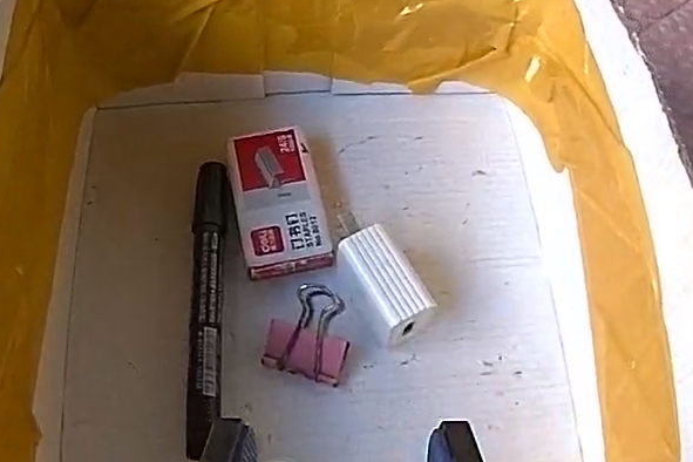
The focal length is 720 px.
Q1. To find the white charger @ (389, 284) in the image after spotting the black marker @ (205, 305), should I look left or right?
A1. Right.

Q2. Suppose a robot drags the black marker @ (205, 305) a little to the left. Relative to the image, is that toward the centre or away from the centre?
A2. Away from the centre.

